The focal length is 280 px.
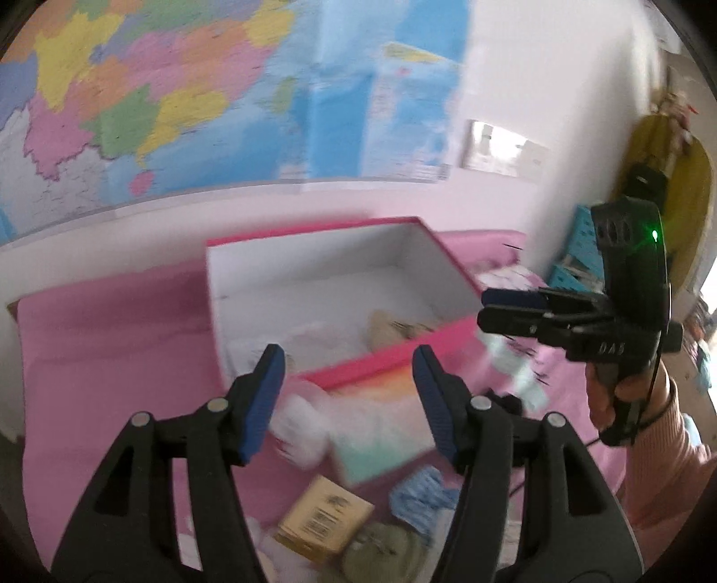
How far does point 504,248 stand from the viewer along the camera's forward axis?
54.0cm

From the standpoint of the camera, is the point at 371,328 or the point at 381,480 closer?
the point at 381,480

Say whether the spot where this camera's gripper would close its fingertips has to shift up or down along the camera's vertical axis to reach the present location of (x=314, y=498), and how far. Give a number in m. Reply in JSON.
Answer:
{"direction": "down", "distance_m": 0.136}

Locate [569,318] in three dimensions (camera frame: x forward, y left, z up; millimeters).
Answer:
(114, -122, -20)

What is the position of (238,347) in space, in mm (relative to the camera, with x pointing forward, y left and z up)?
(285, 121, -73)

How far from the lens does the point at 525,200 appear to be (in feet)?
1.644

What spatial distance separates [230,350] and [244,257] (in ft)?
0.352

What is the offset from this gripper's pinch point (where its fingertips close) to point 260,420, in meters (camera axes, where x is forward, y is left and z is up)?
(-0.054, 0.027, -0.009)

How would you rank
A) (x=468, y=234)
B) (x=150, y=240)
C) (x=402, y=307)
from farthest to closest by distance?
(x=468, y=234) → (x=402, y=307) → (x=150, y=240)

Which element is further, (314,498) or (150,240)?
(150,240)

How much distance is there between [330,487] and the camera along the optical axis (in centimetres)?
17.7

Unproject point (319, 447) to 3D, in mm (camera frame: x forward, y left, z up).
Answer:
(179, 21, -124)

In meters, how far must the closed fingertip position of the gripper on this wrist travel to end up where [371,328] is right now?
0.171

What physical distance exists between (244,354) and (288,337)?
0.183ft

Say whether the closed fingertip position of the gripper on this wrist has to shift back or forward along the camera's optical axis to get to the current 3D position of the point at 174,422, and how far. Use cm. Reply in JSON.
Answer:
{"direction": "back", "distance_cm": 6.7}

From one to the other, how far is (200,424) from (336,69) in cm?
32.5

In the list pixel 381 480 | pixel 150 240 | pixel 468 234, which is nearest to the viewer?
pixel 381 480

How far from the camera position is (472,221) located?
482mm

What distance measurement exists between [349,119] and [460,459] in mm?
331

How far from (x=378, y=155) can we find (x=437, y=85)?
0.437 feet

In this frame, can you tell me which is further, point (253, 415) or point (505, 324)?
point (505, 324)

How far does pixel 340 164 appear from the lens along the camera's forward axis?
0.321 metres

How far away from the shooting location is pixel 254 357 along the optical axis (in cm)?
27.7

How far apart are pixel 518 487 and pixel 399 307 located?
11.34 inches

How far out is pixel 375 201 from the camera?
1.245ft

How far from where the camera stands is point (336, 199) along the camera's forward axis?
1.164 feet

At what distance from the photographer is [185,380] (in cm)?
25.3
